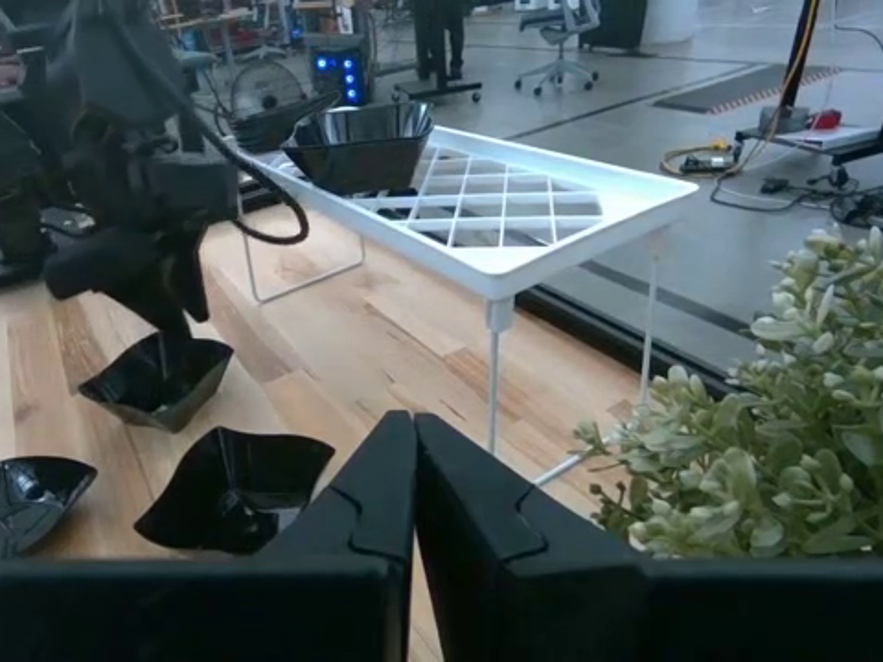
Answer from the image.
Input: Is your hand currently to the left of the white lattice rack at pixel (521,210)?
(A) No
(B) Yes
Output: B
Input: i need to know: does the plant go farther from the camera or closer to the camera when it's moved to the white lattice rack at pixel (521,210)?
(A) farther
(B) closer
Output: A
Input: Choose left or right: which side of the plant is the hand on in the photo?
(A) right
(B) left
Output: B
